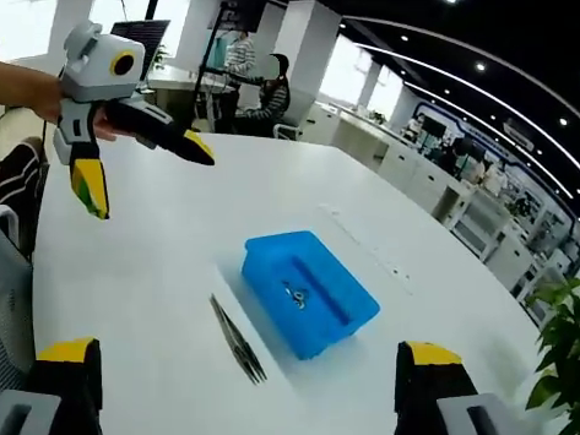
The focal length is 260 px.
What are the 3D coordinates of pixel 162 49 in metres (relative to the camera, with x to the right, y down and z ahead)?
(-1.453, -2.093, 2.384)

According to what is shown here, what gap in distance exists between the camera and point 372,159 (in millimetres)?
3647

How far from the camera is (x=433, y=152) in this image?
16.046 feet

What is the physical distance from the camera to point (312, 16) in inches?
130.30

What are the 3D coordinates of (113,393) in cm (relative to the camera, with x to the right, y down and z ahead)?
(-15.1, 15.9, 14.9)

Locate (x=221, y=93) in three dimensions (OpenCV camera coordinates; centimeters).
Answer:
(-62.1, -120.1, 222.2)

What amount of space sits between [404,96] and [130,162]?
7.226 metres

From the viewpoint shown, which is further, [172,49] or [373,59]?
[373,59]

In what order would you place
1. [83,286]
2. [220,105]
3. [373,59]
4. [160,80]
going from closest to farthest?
[83,286], [160,80], [220,105], [373,59]

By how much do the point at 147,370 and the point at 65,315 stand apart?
0.111 metres

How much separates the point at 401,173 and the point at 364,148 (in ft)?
3.458

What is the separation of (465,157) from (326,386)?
5623 millimetres

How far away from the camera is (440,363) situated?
0.077 metres

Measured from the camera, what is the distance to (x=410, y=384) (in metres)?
0.074

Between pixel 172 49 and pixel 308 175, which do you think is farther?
pixel 172 49

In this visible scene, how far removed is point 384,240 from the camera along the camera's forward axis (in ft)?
1.973

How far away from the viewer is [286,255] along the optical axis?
0.395 meters

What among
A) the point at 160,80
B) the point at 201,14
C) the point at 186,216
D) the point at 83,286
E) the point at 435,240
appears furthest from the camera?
the point at 201,14

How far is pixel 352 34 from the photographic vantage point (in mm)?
4493

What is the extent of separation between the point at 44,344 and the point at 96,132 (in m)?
0.238

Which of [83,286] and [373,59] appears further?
[373,59]

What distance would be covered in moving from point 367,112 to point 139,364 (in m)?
5.933

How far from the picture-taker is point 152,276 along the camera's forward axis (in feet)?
0.922
